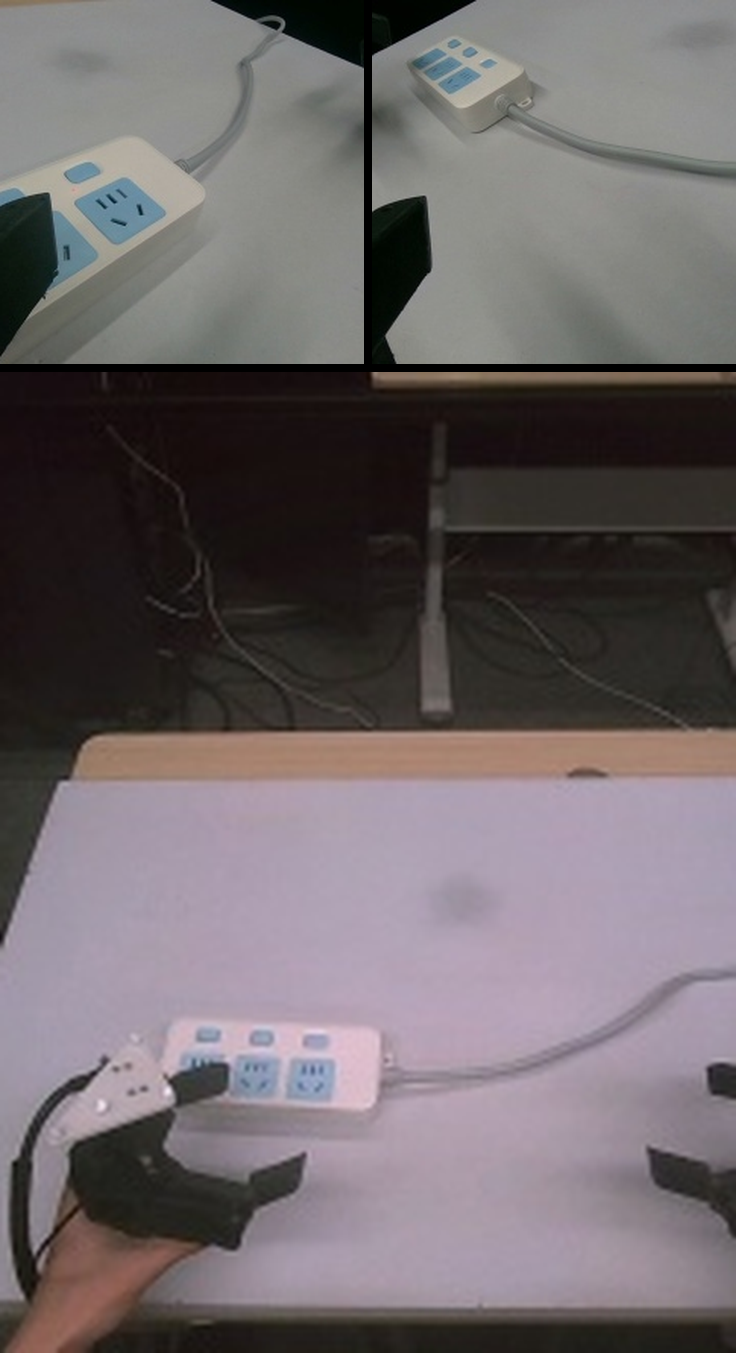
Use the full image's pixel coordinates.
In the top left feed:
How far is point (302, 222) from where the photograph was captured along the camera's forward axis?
0.762 ft

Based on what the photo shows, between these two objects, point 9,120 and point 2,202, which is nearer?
point 2,202

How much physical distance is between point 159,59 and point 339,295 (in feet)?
0.99

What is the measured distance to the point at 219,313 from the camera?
0.17 metres

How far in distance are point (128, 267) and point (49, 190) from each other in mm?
57

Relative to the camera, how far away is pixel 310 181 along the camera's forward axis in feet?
0.88

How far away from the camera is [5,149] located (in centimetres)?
22.3

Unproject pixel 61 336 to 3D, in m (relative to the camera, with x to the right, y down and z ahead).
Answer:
(-0.054, 0.069, 0.147)

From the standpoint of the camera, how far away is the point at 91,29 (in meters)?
0.40

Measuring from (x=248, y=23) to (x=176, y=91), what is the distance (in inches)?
11.95

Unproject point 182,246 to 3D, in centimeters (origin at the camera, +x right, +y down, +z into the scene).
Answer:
(0.0, 3.8, 19.6)

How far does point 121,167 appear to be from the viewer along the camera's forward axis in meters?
0.19

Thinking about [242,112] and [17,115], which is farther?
[242,112]

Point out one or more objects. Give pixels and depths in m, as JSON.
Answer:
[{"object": "strip", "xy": [112, 205], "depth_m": 0.170}]

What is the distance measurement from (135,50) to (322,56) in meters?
0.30

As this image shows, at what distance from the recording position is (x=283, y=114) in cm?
34.4

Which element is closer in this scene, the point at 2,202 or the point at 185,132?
the point at 2,202

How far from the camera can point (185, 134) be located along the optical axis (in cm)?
28.1
